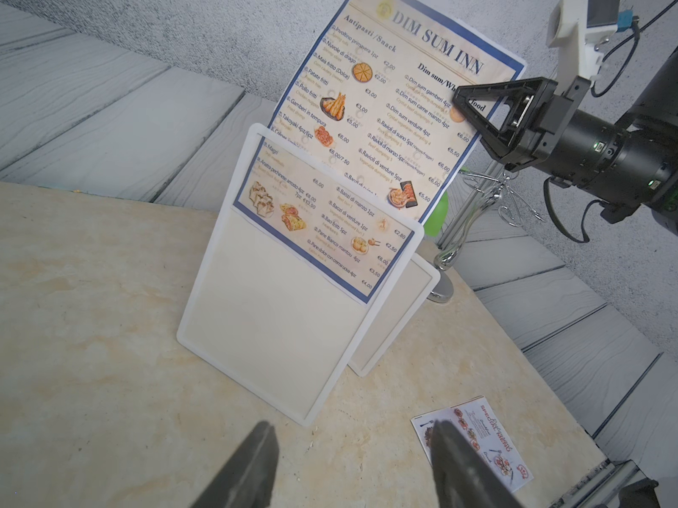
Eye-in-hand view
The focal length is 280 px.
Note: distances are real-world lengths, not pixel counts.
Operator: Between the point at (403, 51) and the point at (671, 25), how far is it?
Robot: Approx. 75.8 centimeters.
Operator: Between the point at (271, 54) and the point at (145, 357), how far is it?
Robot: Approx. 51.4 centimeters.
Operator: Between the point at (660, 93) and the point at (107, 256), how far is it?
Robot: Approx. 66.3 centimeters.
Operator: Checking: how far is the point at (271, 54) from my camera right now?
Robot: Approx. 54.3 centimeters.
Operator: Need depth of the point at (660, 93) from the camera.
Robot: Approx. 23.6 centimeters.
